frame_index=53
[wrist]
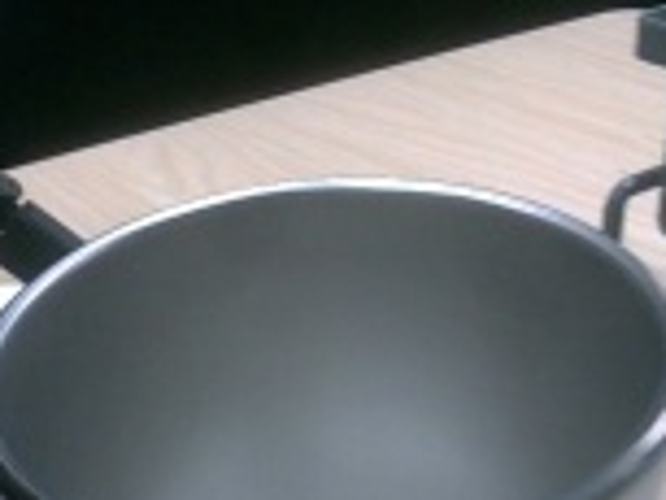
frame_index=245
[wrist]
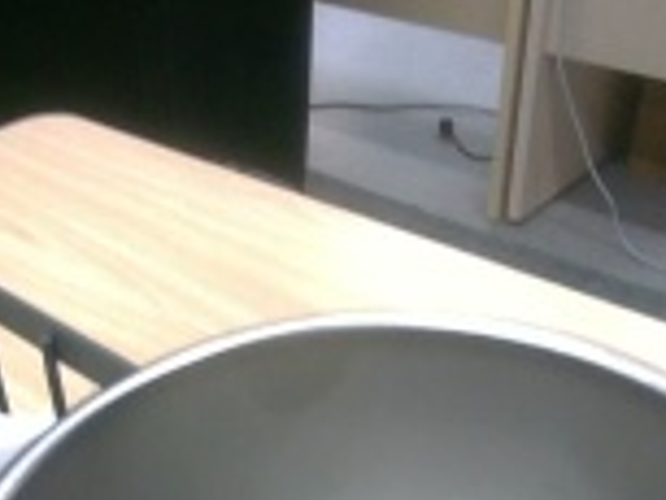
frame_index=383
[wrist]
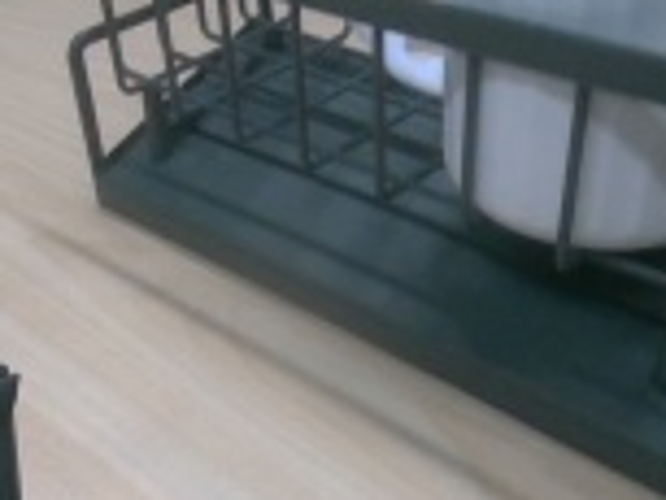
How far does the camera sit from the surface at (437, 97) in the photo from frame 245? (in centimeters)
235.7
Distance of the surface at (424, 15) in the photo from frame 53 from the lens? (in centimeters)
124.4
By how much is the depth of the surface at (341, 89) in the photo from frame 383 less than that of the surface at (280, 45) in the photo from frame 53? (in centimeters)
78.7
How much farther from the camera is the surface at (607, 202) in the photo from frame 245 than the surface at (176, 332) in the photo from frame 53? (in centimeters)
178.4
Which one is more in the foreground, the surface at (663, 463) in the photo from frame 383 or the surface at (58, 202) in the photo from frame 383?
surface at (663, 463) in the photo from frame 383
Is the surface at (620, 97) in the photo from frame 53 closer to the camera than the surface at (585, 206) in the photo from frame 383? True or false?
False
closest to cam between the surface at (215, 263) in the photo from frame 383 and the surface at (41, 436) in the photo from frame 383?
surface at (41, 436) in the photo from frame 383
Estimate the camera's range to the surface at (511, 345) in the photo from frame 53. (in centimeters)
14.4
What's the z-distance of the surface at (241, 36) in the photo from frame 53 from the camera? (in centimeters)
108.1
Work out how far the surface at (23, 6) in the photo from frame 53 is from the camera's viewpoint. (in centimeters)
90.9
